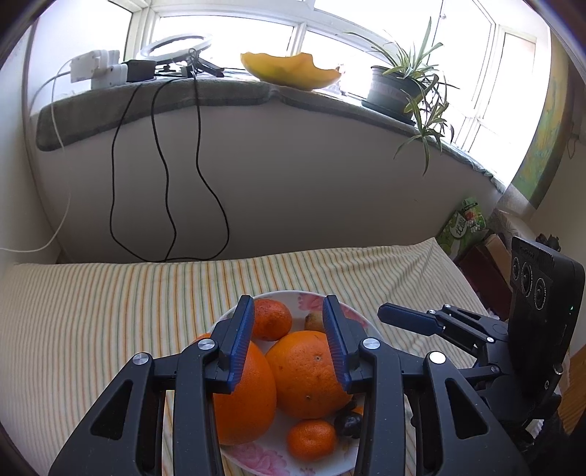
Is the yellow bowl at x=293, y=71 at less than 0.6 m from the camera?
yes

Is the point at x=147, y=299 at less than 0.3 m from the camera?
yes

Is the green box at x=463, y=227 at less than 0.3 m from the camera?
no

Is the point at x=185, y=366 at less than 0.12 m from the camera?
yes

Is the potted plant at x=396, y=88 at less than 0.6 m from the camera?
yes

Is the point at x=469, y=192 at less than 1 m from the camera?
yes

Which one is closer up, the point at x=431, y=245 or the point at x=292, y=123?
The point at x=292, y=123 is the nearer one.

